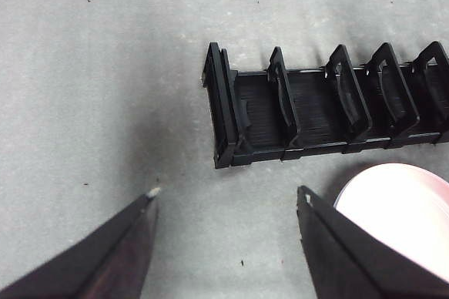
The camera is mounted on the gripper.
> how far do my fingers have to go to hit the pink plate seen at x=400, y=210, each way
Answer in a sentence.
The fingertips need to go 20.4 cm to the right, 18.4 cm down and 24.8 cm forward.
